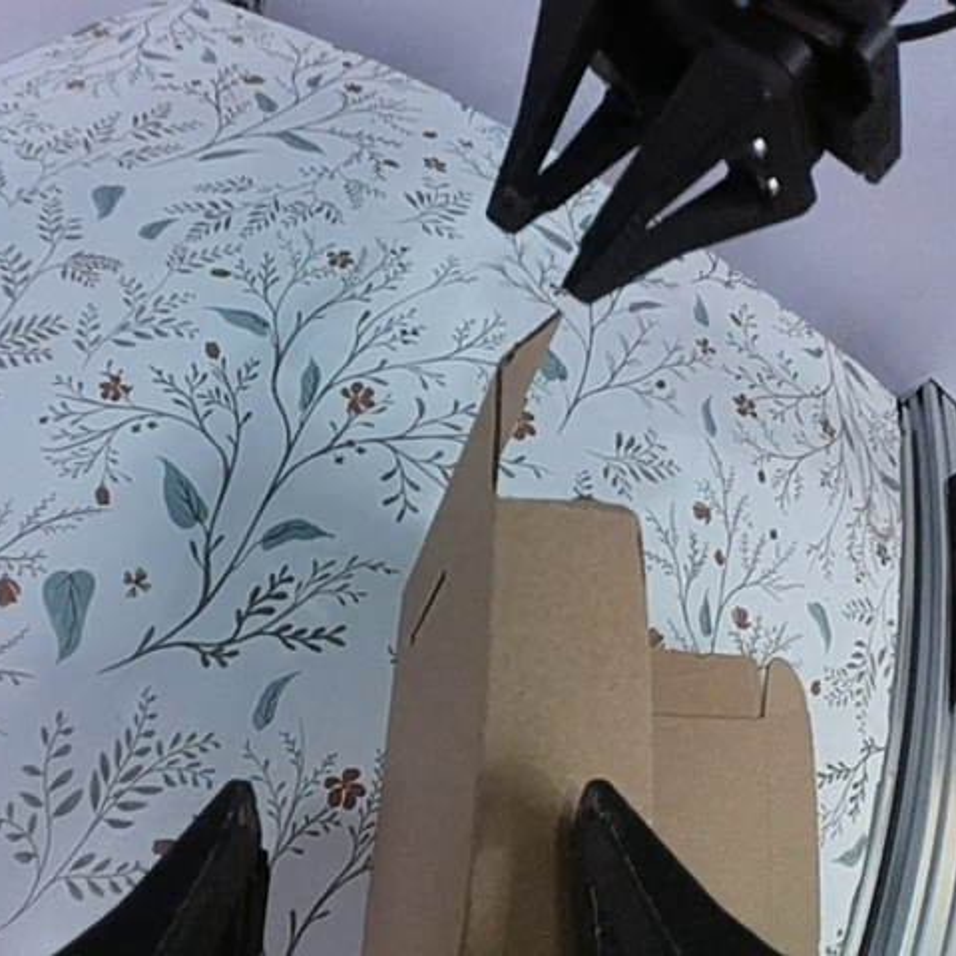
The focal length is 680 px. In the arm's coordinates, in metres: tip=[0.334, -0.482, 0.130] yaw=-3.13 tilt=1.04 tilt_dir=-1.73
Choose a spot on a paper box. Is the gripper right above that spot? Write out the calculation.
Paper box: pixel (522, 680)
Spot straight below the gripper: (307, 839)
Error right in the picture ≈ 0.016 m
Error up in the picture ≈ 0.022 m
Picture right, in the arm's axes = (cos(yaw), sin(yaw)) = (cos(-3.13), sin(-3.13)) = (-1.000, -0.012)
Picture up, in the arm's axes = (-sin(yaw), cos(yaw)) = (0.012, -1.000)
Move = error right · picture right + error up · picture up = 0.016 · (-1.000, -0.012) + 0.022 · (0.012, -1.000) = (-0.016, -0.022) m
Goal = tip + move = (0.334, -0.482) + (-0.016, -0.022) = (0.318, -0.504) m
Distance to move = √((-0.016)² + (-0.022)²) = 0.027 m
Lined up (within 0.02 m)? 0.027 ≥ 0.02, so no
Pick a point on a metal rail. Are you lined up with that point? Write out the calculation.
Metal rail: pixel (927, 658)
Spot straight below the gripper: (307, 839)
Error right in the picture ≈ 0.365 m
Error up in the picture ≈ 0.074 m
Picture right, in the arm's axes = (cos(yaw), sin(yaw)) = (cos(-3.13), sin(-3.13)) = (-1.000, -0.012)
Picture up, in the arm's axes = (-sin(yaw), cos(yaw)) = (0.012, -1.000)
Move = error right · picture right + error up · picture up = 0.365 · (-1.000, -0.012) + 0.074 · (0.012, -1.000) = (-0.364, -0.078) m
Goal = tip + move = (0.334, -0.482) + (-0.364, -0.078) = (-0.030, -0.560) m
Distance to move = √((-0.364)² + (-0.078)²) = 0.372 m
Lined up (within 0.02 m)? 0.372 ≥ 0.02, so no
